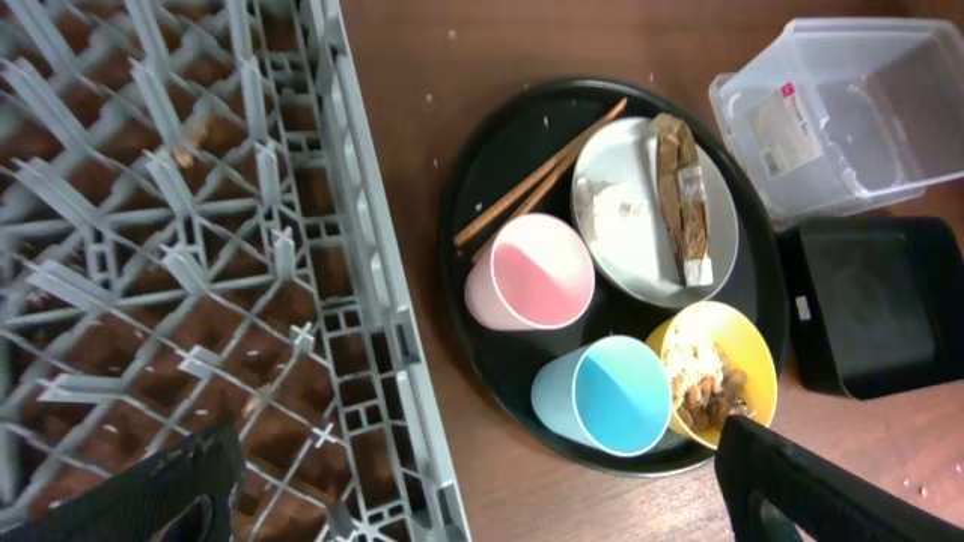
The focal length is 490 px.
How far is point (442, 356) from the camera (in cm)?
37.4
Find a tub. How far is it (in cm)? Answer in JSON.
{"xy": [844, 106], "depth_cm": 64.2}
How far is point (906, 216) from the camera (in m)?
0.590
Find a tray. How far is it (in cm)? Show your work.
Pixel: (874, 303)
Endpoints: (870, 217), (875, 396)
Apparent size = √((875 - 870)² + (396 - 217)²) = 179 px
Actual size ≈ 20.8 cm
Depth = focal length × actual size / apparent size = 490 × 20.8 / 179 = 56.9 cm
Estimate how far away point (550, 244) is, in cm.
34.8
